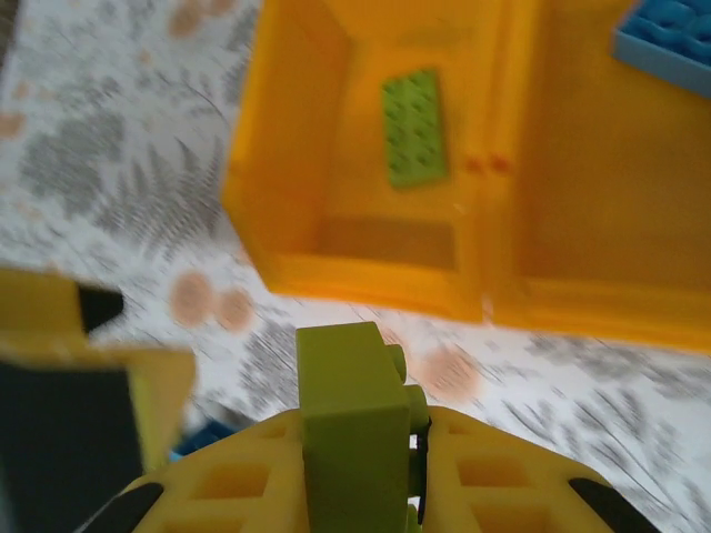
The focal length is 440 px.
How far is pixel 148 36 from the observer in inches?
14.88

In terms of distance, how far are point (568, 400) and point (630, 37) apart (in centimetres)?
16.7

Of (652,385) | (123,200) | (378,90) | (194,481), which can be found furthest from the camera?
(123,200)

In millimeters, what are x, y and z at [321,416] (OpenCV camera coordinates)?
(-6, 25, 73)

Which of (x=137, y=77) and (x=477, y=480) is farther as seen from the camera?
(x=137, y=77)

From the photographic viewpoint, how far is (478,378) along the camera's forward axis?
0.22 m

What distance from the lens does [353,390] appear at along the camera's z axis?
7.9 centimetres

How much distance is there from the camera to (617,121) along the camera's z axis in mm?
205

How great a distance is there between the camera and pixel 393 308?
211mm

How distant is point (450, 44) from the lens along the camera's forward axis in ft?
0.82

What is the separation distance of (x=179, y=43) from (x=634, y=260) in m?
0.37

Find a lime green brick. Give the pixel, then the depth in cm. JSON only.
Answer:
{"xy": [350, 416], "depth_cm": 7.3}

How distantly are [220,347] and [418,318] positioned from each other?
0.14 m

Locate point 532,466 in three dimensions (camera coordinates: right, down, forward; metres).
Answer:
(0.026, 0.031, 0.065)

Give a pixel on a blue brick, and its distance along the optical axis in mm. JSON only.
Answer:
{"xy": [672, 44], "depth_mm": 187}

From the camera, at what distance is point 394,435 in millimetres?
76

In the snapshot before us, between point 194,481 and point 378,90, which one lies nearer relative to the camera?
point 194,481

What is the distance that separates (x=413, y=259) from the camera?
9.40 inches

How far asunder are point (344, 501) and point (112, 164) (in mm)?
380
